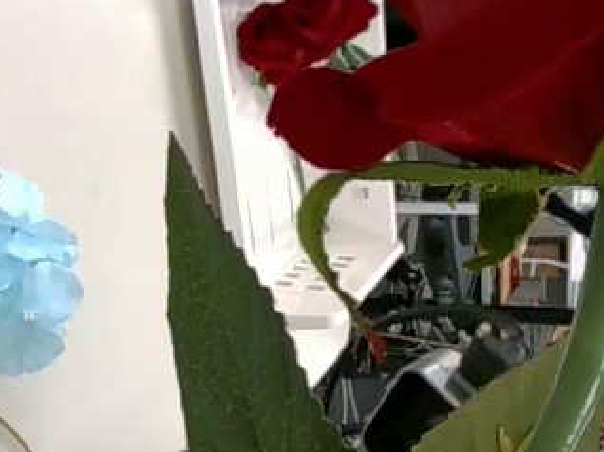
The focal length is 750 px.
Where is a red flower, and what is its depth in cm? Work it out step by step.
Pixel: (321, 12)
Edge pixels: (285, 0), (327, 56)
Span in the image = √((327 - 285)² + (56 - 0)²) = 70 px
Real span ≈ 7.2 cm
Depth = focal length · real span / span in the image = 750 · 7.2 / 70 = 77.1 cm
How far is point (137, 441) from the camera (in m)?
0.631
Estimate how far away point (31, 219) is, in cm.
41.0
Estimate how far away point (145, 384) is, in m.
0.637
